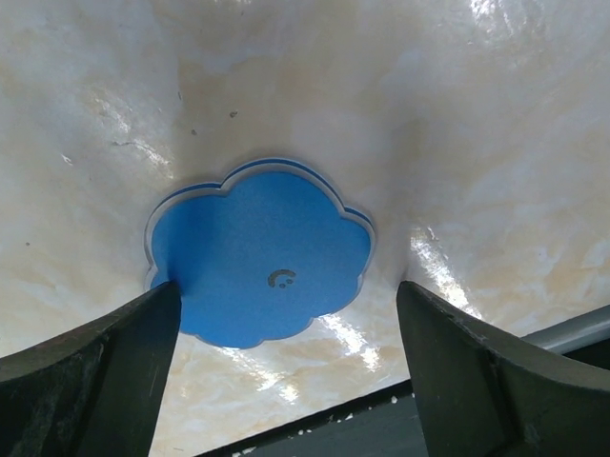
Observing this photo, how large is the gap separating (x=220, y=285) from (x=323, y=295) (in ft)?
0.125

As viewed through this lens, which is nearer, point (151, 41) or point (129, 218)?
point (151, 41)

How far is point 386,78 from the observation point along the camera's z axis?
107 millimetres

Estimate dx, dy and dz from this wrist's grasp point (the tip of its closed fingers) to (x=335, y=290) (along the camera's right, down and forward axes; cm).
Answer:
(1.7, 0.2, 0.4)

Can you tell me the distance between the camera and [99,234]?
13.8cm

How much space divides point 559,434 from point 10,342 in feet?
0.657

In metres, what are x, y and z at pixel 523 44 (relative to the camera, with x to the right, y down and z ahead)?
(0.054, -0.046, 0.102)

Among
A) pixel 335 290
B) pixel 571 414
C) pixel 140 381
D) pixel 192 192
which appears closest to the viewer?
pixel 571 414

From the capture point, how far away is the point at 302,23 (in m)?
0.099

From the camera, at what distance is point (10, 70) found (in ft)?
0.346

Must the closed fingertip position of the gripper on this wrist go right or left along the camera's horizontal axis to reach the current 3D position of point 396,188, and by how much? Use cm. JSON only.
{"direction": "right", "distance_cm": 3.4}

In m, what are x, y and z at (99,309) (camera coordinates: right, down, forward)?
(-0.081, 0.032, 0.161)

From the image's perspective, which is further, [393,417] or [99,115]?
[393,417]

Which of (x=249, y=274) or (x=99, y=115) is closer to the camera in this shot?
(x=99, y=115)

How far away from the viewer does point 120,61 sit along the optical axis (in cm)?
10.4

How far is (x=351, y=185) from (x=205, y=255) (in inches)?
2.19

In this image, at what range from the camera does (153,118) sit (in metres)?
0.113

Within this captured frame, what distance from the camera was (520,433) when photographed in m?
0.068

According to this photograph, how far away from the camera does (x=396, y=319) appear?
16.3cm

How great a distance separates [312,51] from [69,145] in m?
0.075

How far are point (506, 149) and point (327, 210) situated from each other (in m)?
0.055

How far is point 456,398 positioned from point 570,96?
0.084 meters

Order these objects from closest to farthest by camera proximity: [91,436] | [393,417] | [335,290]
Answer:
[91,436], [335,290], [393,417]

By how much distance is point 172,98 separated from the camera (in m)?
0.110

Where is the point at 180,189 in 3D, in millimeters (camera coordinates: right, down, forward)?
(-39, -12, 127)

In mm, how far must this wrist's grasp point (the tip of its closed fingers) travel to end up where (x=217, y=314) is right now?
33

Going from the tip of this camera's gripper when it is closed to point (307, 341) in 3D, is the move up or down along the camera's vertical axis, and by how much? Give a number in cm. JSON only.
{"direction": "down", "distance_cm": 2.6}
